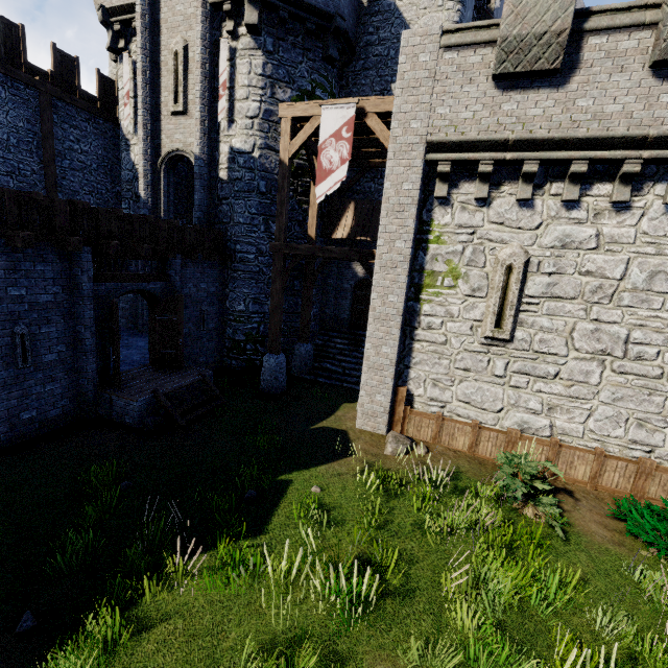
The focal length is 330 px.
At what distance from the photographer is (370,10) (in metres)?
14.4

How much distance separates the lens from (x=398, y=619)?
482 centimetres

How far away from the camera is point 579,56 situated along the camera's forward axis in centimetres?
729

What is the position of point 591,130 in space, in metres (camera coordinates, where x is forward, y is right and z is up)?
(7.42, 5.72, 4.51)

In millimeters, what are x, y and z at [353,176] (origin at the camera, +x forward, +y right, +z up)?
(15625, 903, 7349)

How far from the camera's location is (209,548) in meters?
5.66

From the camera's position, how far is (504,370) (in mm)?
9242

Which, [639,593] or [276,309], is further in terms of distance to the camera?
[276,309]

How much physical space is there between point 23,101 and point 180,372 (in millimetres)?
11961

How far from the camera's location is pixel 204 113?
12914 millimetres

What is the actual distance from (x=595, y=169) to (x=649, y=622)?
896 centimetres

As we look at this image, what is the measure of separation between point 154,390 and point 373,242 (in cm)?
1108

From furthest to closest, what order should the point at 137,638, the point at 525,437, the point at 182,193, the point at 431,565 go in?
1. the point at 182,193
2. the point at 525,437
3. the point at 431,565
4. the point at 137,638

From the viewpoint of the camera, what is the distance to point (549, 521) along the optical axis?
7168 millimetres

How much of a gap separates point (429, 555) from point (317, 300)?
12.3 metres

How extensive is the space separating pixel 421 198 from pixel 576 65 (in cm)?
410

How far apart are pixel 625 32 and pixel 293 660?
12.6 meters

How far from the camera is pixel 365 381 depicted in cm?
1016

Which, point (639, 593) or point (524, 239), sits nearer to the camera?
point (639, 593)

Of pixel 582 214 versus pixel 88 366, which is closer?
pixel 582 214

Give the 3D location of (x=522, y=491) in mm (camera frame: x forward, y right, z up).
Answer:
(7418, 4184, -3489)

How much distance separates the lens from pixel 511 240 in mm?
8703

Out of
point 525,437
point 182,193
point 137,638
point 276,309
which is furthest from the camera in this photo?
point 182,193
